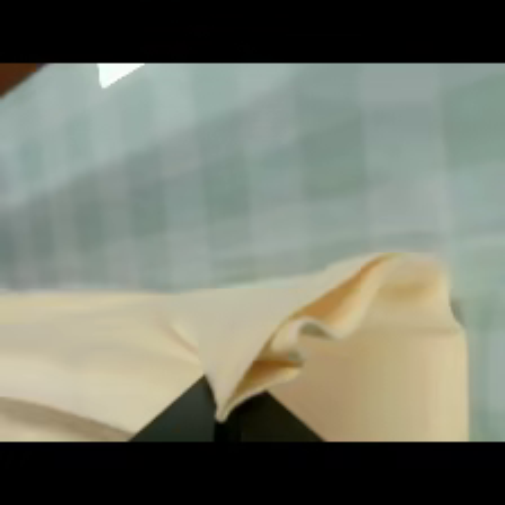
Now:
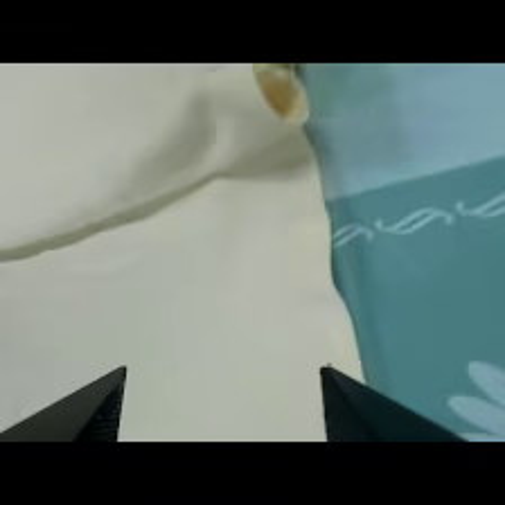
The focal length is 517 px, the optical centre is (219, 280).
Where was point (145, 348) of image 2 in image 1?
out of view
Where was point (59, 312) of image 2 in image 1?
out of view
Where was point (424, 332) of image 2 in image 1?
out of view
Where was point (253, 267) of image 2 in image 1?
out of view
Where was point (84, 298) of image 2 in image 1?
out of view
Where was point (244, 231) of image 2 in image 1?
out of view
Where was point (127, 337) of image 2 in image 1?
out of view
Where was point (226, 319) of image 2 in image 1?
out of view
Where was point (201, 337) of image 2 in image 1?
out of view
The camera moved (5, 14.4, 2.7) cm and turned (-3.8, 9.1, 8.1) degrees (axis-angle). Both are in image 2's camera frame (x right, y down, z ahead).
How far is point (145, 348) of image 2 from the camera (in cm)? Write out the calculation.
In image 1: out of view, so can't triangulate
Depth by eye ≈ 34.6 cm
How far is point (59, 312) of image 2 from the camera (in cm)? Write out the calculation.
In image 1: out of view, so can't triangulate
Depth by eye ≈ 38.2 cm
